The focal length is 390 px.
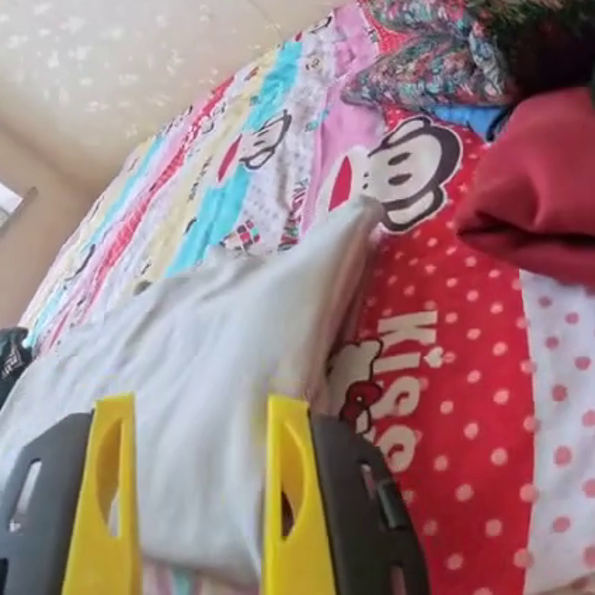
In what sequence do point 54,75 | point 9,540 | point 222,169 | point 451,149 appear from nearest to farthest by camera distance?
point 9,540 → point 451,149 → point 222,169 → point 54,75

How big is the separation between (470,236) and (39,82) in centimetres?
198.3

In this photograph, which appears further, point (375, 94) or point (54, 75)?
point (54, 75)

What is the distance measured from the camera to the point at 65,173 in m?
1.834

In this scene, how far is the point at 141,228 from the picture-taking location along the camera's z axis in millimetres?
769

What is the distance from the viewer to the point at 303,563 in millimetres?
62

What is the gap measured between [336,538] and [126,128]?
6.358ft

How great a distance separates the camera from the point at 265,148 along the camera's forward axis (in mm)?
639

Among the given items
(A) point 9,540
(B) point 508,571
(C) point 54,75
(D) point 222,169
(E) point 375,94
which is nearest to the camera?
(A) point 9,540

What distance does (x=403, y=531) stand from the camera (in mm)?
75

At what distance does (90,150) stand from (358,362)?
1.973 meters

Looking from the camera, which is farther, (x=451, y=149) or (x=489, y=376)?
(x=451, y=149)

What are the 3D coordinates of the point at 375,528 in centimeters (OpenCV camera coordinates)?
(1.9, 4.6, 7.3)

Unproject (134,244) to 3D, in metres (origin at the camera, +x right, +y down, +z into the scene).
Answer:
(-0.309, -0.114, 0.732)

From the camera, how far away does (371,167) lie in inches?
16.14

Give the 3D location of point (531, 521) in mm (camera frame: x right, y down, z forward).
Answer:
(97, 76, 126)

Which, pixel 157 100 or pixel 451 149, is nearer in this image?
pixel 451 149

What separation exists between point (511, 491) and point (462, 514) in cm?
2.3

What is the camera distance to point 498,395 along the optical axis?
17.5 centimetres

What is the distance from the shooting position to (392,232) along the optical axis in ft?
1.052

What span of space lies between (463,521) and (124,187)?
1.452 metres

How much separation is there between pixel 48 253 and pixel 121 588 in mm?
1939

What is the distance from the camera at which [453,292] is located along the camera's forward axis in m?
0.240
